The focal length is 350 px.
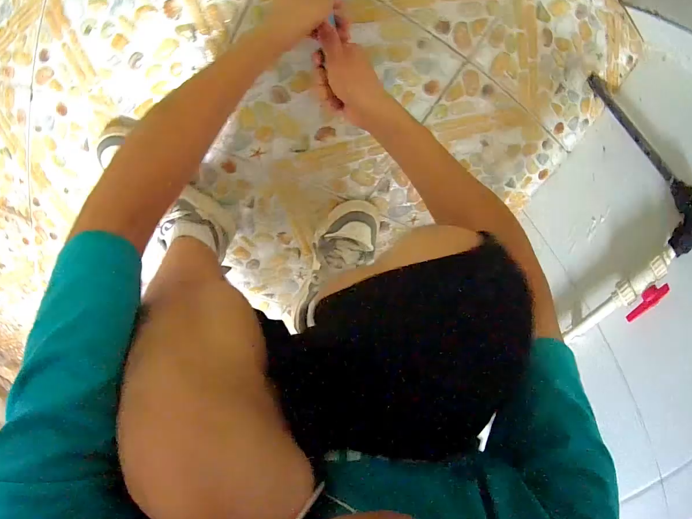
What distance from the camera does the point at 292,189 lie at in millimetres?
560

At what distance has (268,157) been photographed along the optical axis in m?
0.511

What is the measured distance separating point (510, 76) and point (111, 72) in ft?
1.930

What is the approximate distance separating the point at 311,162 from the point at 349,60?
0.683ft

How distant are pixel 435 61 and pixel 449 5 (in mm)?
87

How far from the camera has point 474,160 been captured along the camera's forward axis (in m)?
0.556

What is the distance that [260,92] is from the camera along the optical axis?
17.17 inches

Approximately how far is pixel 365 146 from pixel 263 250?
0.886ft

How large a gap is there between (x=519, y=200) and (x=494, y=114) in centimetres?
19.3

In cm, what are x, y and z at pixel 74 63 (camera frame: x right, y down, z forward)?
(-37.5, -27.1, 32.7)

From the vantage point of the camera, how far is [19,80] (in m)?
0.304

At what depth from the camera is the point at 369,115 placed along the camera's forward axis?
0.348 meters

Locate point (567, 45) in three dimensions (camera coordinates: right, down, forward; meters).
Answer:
(0.368, -0.328, 0.405)

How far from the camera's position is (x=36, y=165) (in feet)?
1.360

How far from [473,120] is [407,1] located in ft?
0.707

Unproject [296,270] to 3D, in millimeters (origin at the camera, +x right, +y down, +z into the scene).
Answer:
(-95, 22, 684)

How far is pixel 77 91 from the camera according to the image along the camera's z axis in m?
0.359

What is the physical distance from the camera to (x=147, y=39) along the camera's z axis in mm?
341
